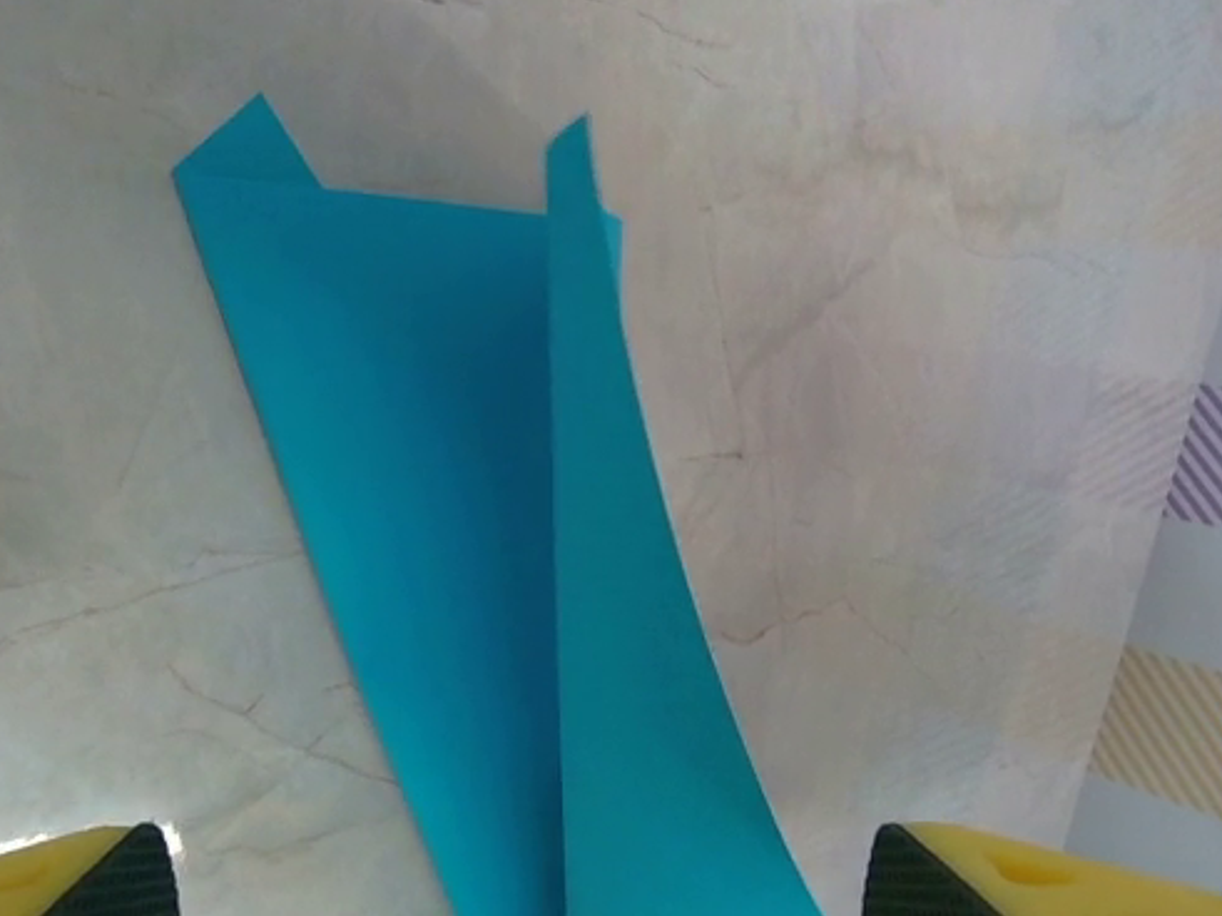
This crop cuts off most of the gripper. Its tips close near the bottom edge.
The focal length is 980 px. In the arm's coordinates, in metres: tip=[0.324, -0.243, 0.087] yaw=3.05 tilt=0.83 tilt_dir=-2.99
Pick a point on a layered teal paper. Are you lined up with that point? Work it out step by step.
Layered teal paper: at (431, 352)
Spot straight below the gripper: (170, 674)
Gap right in the picture: about 0.046 m
Gap up in the picture: about 0.041 m
Picture right, in the arm's axes = (cos(yaw), sin(yaw)) = (cos(3.05), sin(3.05)) = (-0.996, 0.091)
Picture up, in the arm's axes = (-sin(yaw), cos(yaw)) = (-0.091, -0.996)
Move = gap right * picture right + gap up * picture up = 0.046 * (-0.996, 0.091) + 0.041 * (-0.091, -0.996) = (-0.050, -0.037) m
Target = tip + move = (0.324, -0.243) + (-0.050, -0.037) = (0.274, -0.280) m
Length of the move = sqrt((-0.050)^2 + (-0.037)^2) = 0.062 m
Lined up (within 0.02 m)? 0.062 >= 0.02, so no
